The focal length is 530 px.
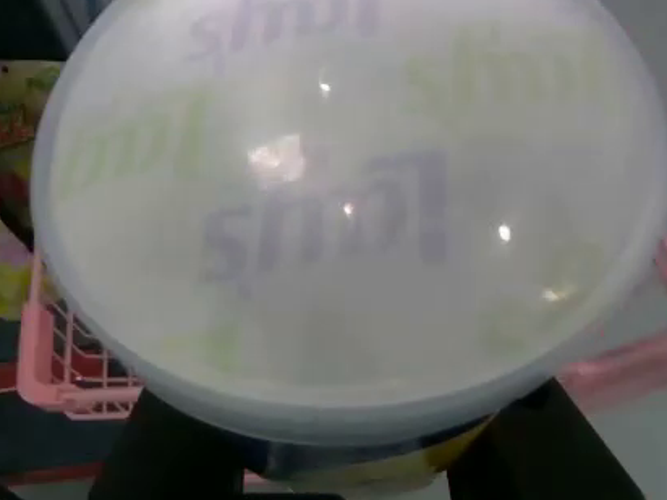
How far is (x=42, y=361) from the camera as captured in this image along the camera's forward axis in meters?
0.372

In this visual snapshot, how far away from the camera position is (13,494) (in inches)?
35.74

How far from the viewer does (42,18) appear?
539 millimetres

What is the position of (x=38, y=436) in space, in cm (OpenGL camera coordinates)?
(-53.0, -33.4, -90.4)

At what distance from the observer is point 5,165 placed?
1.894ft

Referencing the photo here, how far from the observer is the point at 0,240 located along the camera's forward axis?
0.496 m

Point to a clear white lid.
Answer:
[352,185]

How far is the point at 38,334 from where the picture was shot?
374mm

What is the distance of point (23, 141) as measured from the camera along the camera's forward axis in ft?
1.854

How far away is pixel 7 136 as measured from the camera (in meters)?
0.565
